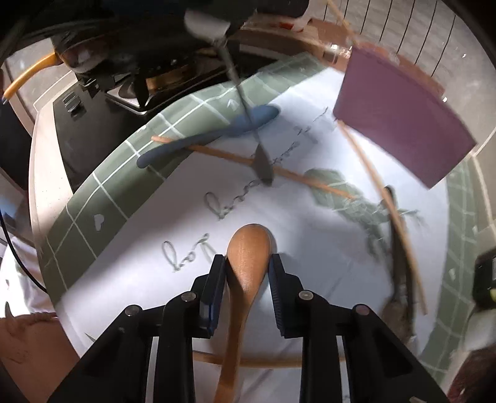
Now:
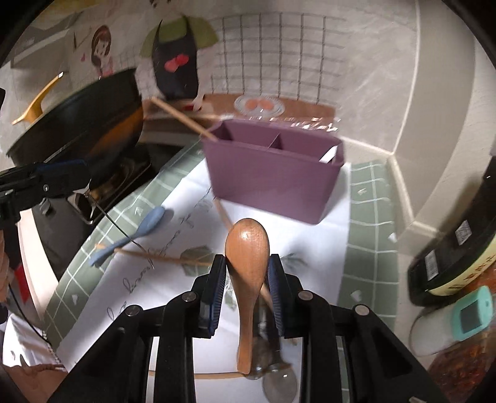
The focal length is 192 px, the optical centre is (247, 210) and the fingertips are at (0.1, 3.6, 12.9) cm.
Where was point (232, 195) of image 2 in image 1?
[356, 125]
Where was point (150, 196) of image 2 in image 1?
[248, 92]
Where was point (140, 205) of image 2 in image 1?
[235, 99]
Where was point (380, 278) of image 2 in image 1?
[465, 264]
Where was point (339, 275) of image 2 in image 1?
[443, 248]
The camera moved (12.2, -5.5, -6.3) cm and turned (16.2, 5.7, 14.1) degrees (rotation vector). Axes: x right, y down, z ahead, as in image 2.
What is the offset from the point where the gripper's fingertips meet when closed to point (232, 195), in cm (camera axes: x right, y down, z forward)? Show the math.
Match in image 1: (356, 125)
Lens distortion: too large to triangulate
Depth by eye ≈ 29.0 cm
Right of the camera = (x - centre x) * depth / focal length = (232 - 247) * 29.0 / 192 = -2.3 cm
Down from the camera = (y - centre y) * depth / focal length = (195 - 210) * 29.0 / 192 = -2.3 cm
Offset = (right, down, depth) - fingertips = (-2.3, -2.3, 29.0) - (0.1, 3.6, 12.9) = (-2.4, -5.9, 16.1) cm
If I closed now, would that point be between the fingertips? no
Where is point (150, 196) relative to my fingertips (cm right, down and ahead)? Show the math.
Match in image 1: (248, 92)
Lens distortion: too large to triangulate
Depth by eye ≈ 30.7 cm
Right of the camera ≈ -17.2 cm
Down from the camera ≈ -2.5 cm
Offset = (right, down, depth) - fingertips = (-17.2, -2.5, 30.7) - (0.1, 3.6, 12.9) = (-17.3, -6.1, 17.8) cm
If I closed now, would that point be between the fingertips? no
